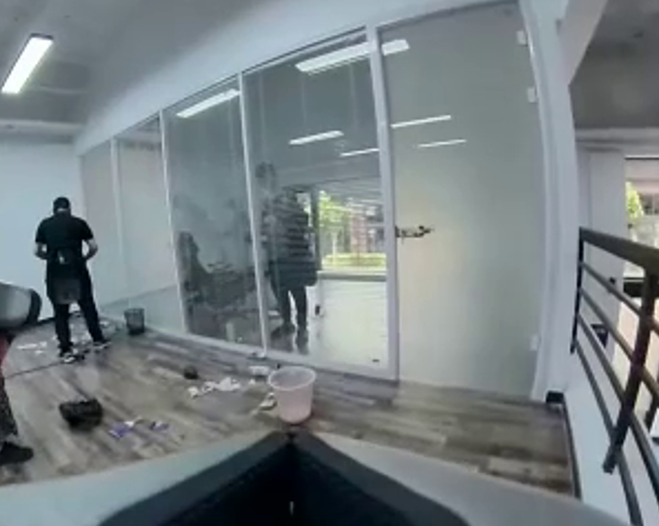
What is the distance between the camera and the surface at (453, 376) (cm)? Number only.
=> 202.7
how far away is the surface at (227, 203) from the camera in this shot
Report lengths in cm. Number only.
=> 265.2
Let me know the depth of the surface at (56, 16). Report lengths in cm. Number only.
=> 233.5
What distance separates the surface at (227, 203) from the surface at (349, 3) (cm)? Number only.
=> 174.3
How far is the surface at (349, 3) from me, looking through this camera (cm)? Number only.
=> 187.7
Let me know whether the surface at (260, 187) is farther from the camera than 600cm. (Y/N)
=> N
